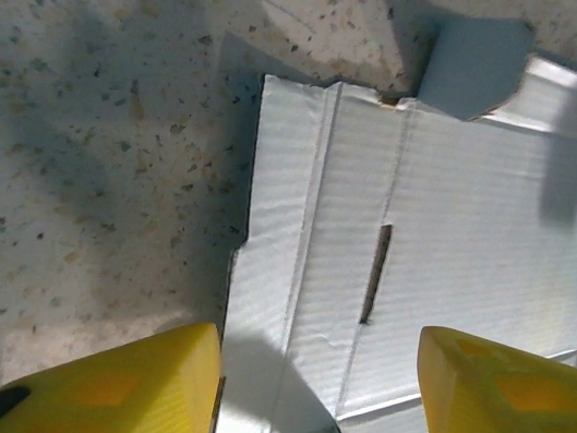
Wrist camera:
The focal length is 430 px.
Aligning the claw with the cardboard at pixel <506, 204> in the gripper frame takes 3.4 inches to the right and 0.8 inches down.
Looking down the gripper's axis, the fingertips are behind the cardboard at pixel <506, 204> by 4.1 inches.
